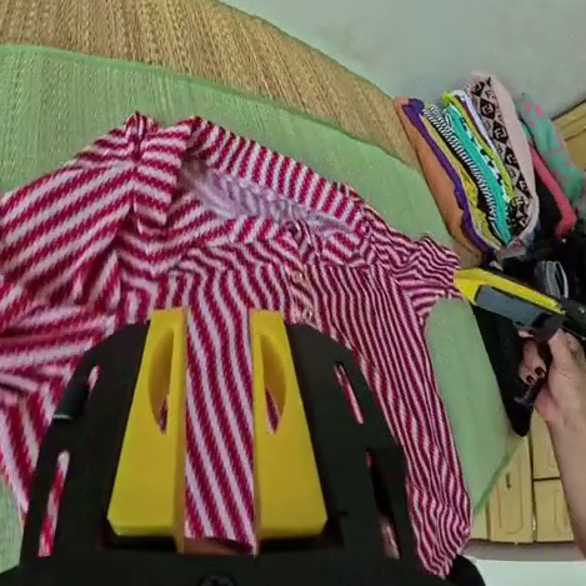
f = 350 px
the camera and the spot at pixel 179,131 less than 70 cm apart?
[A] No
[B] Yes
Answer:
[B] Yes
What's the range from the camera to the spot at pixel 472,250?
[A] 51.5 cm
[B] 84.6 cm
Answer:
[B] 84.6 cm
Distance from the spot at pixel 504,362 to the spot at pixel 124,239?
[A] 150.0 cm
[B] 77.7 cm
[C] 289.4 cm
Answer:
[B] 77.7 cm
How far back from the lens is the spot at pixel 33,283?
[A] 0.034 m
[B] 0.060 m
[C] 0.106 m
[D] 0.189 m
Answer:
[D] 0.189 m
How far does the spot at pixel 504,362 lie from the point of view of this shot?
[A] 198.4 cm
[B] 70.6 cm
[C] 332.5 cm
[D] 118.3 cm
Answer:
[B] 70.6 cm
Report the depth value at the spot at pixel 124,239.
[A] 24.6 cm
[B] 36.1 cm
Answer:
[A] 24.6 cm
